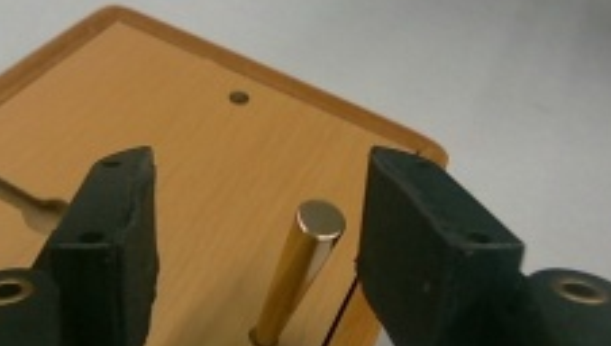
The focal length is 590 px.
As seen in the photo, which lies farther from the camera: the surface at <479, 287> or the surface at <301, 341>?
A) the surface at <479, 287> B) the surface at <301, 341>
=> B
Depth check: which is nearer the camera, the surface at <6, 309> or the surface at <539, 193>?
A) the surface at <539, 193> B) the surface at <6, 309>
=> B
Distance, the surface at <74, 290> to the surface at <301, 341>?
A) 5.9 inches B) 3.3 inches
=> B
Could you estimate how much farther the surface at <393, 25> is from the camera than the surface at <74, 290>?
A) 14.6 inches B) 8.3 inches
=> B
